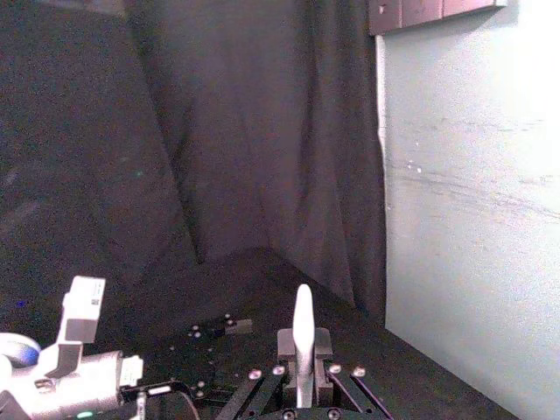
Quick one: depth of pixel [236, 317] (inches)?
approx. 25.6 inches

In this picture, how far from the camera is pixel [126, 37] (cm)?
approx. 64.0 centimetres

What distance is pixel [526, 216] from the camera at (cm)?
approx. 62.4 centimetres

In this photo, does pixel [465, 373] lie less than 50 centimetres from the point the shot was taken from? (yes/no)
no

